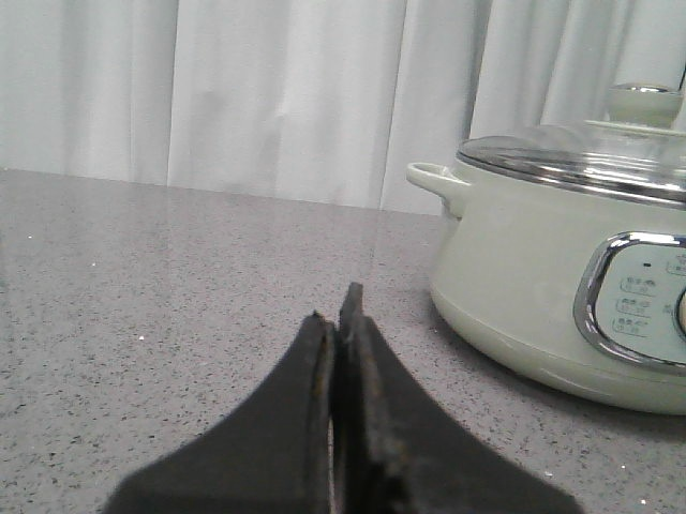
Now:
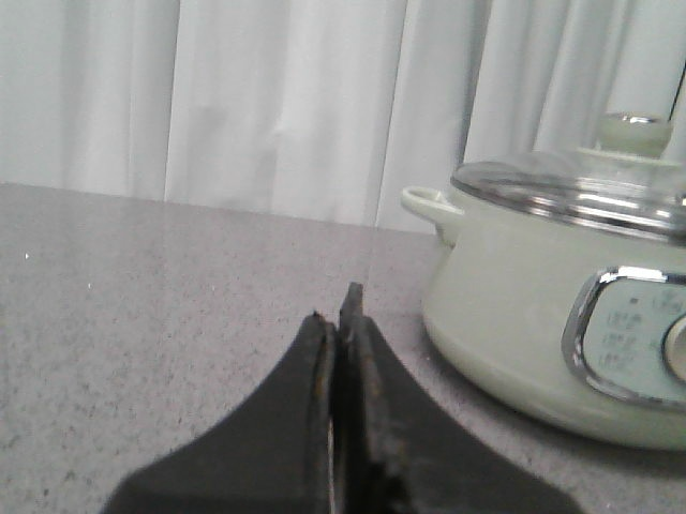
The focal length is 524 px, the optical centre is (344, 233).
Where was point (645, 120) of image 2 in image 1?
[655, 89]
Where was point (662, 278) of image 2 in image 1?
[675, 243]
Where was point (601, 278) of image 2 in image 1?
[613, 243]
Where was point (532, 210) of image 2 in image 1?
[540, 180]
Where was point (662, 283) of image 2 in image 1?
[676, 246]
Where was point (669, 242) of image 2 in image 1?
[681, 206]
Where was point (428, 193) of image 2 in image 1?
[433, 168]
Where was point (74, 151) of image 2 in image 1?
[76, 136]
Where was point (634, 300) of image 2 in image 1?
[646, 264]
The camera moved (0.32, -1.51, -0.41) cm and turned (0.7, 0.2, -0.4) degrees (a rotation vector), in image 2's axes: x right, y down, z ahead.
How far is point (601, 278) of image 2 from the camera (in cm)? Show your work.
Match in image 1: (613, 243)
Lens distortion: small
Without the rotation = (613, 243) rotated by (-0.7, -0.2, 0.4) degrees = (611, 251)
Parallax in y = 251 - 278 = -27 px
Pixels from centre = 251 - 233 = 18 px
Depth = (focal length * move down - pixels from centre * move ahead) / parallax = (524 * (-1.51) - 18 * (-0.41)) / (-27) = (-791.24 - (-7.38)) / (-27) = -783.86 / (-27) = 29.0 cm
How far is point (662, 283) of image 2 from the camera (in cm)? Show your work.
Match in image 1: (676, 246)
Lens distortion: small
Without the rotation = (676, 246) rotated by (-0.7, -0.2, 0.4) degrees = (673, 255)
Parallax in y = 255 - 283 = -28 px
Pixels from centre = 255 - 233 = 22 px
Depth = (focal length * move down - pixels from centre * move ahead) / parallax = (524 * (-1.51) - 22 * (-0.41)) / (-28) = (-791.24 - (-9.02)) / (-28) = -782.22 / (-28) = 27.9 cm
